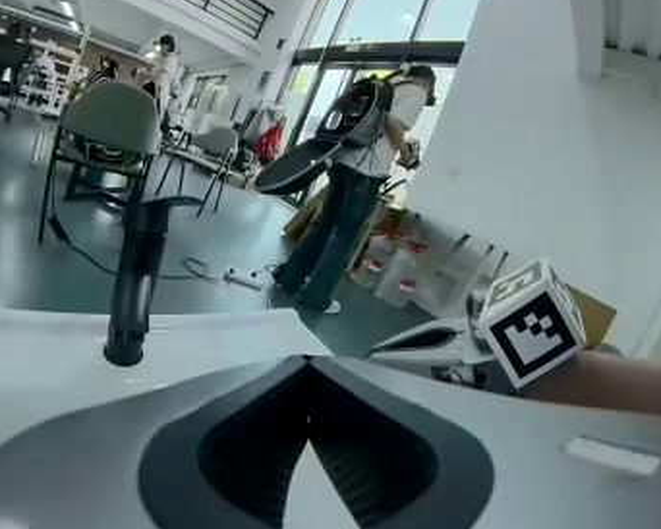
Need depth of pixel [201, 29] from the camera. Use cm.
412 cm.
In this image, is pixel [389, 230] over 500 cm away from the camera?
No.
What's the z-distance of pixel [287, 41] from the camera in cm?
434 cm.
